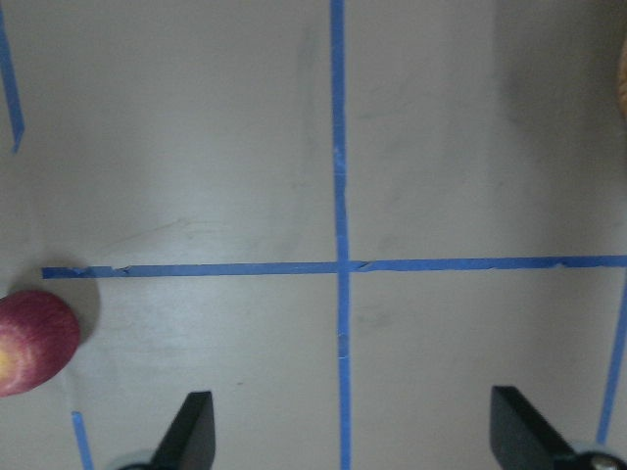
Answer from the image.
Operator: how much left or right till im lined up with the apple
I need it in millimeters.
Robot: 218 millimeters left
Operator: Along the direction of approach, how far does the apple lie ahead of the tips, in millimeters?
Robot: roughly 176 millimeters
